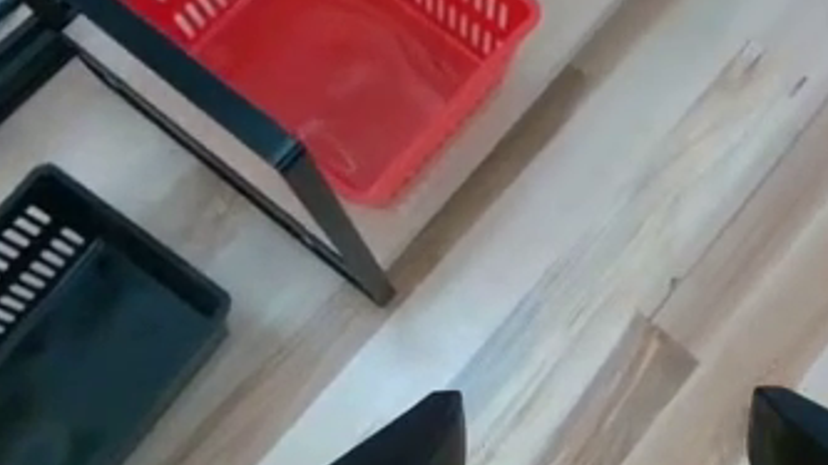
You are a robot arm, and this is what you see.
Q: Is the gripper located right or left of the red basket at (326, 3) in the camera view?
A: right
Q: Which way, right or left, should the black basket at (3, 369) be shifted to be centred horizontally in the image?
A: right
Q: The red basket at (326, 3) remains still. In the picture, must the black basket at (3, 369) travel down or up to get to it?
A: up
